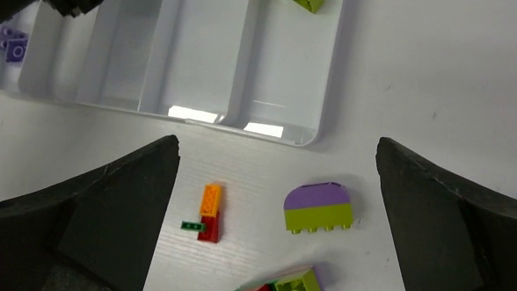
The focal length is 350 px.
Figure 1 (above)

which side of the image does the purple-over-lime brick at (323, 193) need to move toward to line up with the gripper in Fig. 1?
left
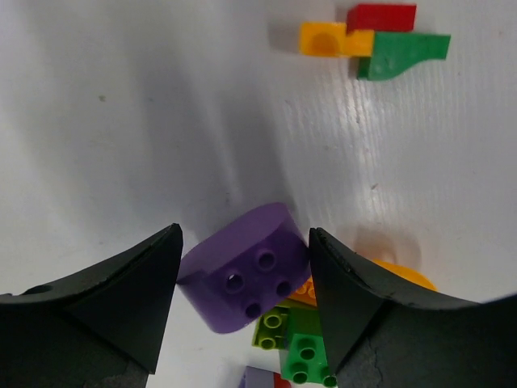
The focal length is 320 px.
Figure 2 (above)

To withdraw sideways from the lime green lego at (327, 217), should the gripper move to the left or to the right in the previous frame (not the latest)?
left
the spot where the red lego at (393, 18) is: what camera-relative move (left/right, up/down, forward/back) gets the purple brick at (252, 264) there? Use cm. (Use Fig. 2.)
right: 5.6 cm, up: 9.9 cm and back: 0.7 cm
